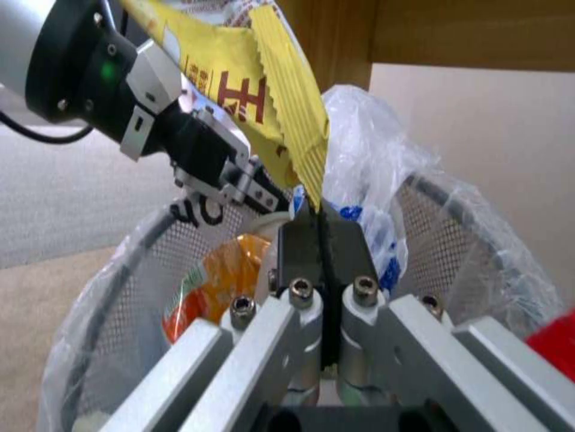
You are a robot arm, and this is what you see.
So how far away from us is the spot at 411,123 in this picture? 98.1 cm.
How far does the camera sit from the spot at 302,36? 63.0 cm.
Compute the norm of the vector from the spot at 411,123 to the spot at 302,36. 52.4 cm.
